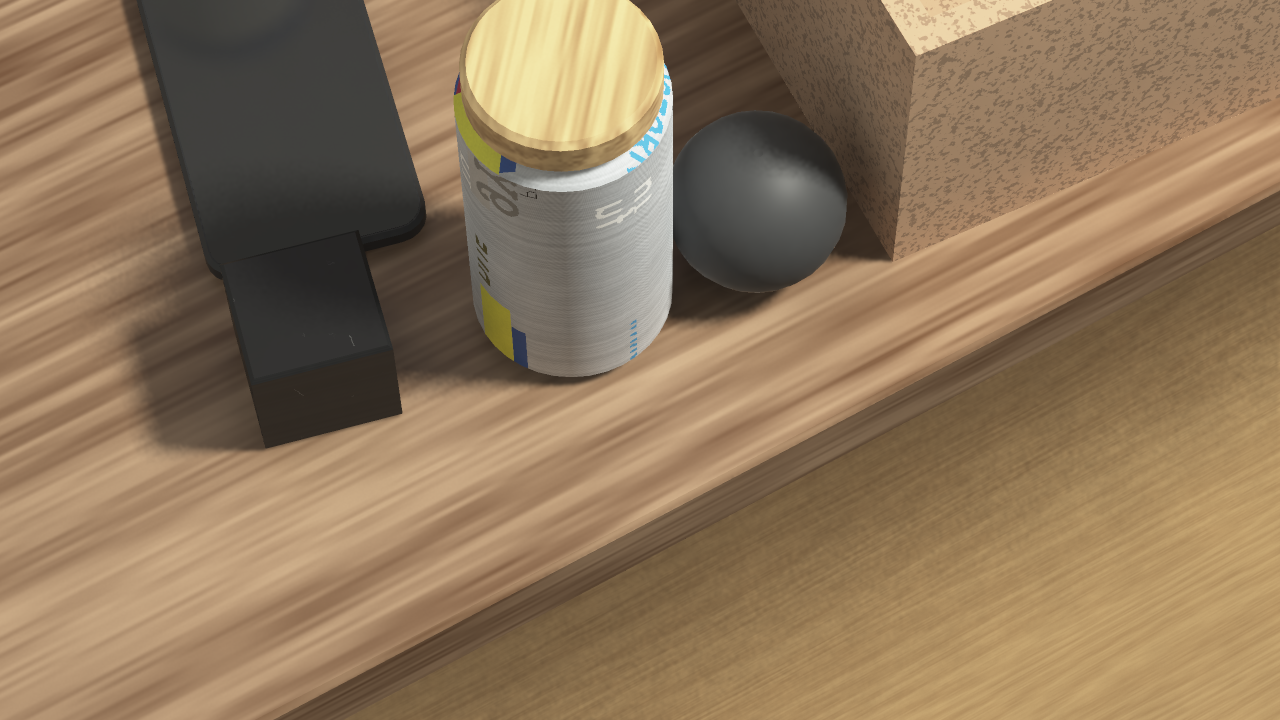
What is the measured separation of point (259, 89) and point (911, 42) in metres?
0.243

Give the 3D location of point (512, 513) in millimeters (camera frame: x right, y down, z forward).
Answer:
(-40, 48, 1072)

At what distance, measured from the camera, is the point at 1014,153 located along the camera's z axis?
1.090 m

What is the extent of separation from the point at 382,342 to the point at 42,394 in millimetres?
121

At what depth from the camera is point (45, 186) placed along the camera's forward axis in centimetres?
113.1

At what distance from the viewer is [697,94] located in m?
1.147

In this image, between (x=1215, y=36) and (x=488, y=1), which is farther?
(x=488, y=1)

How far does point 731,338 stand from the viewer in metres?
1.102

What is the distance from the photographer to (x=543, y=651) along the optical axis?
2.050 metres

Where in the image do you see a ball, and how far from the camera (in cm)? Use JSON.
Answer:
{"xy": [757, 201], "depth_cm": 106.3}

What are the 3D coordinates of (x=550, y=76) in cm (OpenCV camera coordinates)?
(-2.6, -8.2, 98.5)

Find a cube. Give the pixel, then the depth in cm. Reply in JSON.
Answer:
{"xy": [312, 338], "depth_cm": 105.1}

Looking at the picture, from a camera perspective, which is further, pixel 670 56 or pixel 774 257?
pixel 670 56

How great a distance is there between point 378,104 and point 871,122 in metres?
0.171

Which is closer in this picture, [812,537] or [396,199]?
[396,199]

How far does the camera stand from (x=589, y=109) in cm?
98.0

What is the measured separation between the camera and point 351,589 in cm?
106.0

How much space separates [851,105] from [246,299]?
0.202 m

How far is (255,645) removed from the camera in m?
1.051
